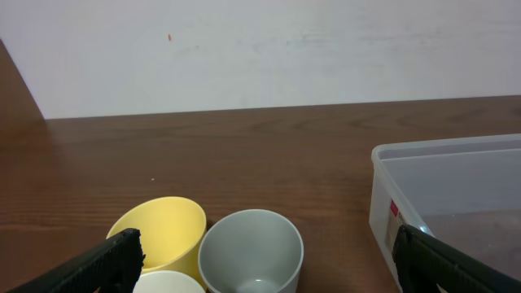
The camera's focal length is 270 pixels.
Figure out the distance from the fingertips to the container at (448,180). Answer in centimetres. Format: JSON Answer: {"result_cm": 28.4}
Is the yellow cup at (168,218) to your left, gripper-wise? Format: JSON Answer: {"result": true}
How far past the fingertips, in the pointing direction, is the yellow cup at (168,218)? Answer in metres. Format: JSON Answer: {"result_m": 0.126}
